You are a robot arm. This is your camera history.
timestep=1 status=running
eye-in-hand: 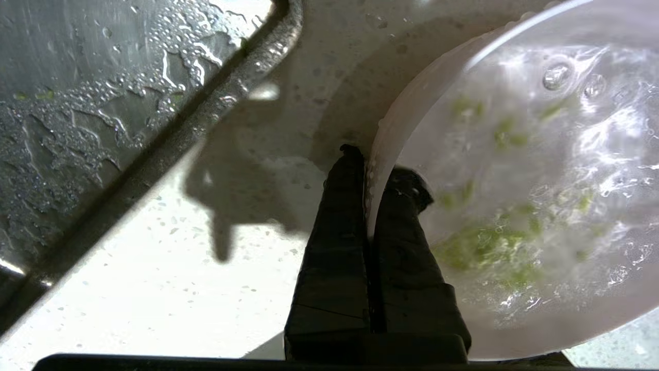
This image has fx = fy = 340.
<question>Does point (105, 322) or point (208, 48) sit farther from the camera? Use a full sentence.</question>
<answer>Of point (105, 322) and point (208, 48), the one with the larger depth is point (208, 48).</answer>
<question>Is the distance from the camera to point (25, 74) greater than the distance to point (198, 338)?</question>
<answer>yep</answer>
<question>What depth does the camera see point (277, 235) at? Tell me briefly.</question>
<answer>The camera is separated from point (277, 235) by 5.8 inches.</answer>
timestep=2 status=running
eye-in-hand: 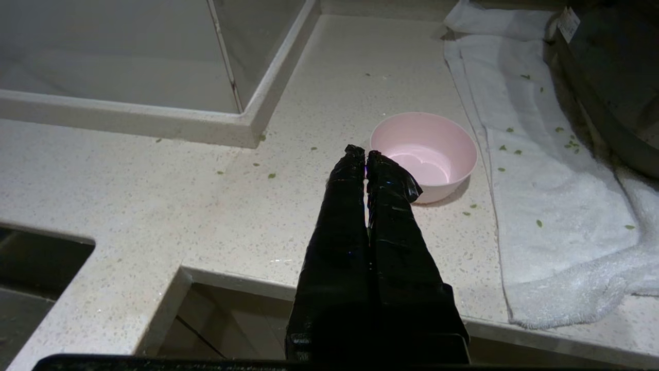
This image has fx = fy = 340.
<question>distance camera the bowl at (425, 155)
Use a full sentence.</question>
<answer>From the viewpoint of this photo, the bowl at (425, 155) is 17.2 inches away.</answer>
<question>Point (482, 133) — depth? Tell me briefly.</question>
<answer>The distance between the lens and point (482, 133) is 18.1 inches.</answer>
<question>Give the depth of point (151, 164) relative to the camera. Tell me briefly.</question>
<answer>The picture puts point (151, 164) at a depth of 17.2 inches.</answer>
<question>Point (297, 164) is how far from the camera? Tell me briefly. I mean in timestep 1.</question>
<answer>Point (297, 164) lies at roughly 5.2 inches from the camera.</answer>
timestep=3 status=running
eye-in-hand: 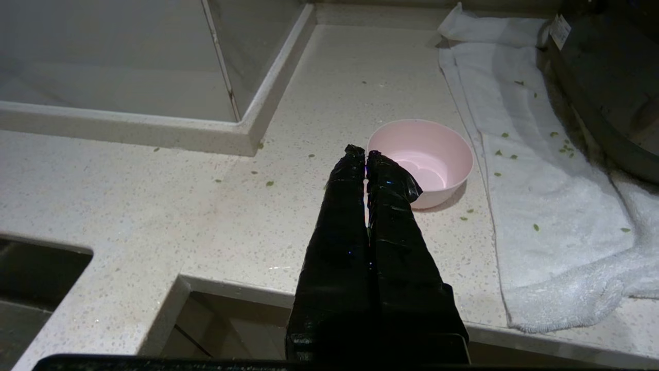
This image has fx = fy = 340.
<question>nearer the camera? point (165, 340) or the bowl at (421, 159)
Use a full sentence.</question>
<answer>Between point (165, 340) and the bowl at (421, 159), the one closer to the camera is point (165, 340).</answer>
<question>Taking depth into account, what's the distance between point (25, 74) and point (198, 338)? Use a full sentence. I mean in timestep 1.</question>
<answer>The real-world distance between point (25, 74) and point (198, 338) is approximately 11.5 inches.</answer>
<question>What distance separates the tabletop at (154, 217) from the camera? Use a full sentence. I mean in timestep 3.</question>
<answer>From the look of it, the tabletop at (154, 217) is 15.4 inches from the camera.</answer>
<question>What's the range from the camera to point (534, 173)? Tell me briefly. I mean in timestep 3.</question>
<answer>The depth of point (534, 173) is 16.4 inches.</answer>
